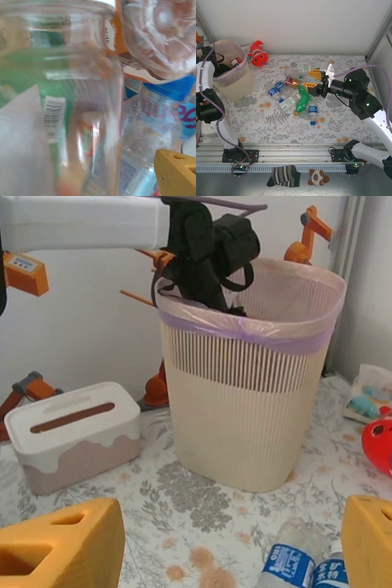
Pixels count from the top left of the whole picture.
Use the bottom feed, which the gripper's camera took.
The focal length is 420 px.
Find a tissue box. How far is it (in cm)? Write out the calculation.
Pixel: (70, 430)
Endpoints: (17, 456), (139, 409)
Size in pixels = √((139 − 17)² + (456 − 409)²) = 131 px
Physical size ≈ 18.6 cm
Depth = focal length × physical size / size in pixels = 420 × 18.6 / 131 = 59.6 cm
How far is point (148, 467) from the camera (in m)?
0.687
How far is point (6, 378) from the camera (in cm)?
73.7
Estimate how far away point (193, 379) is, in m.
0.552
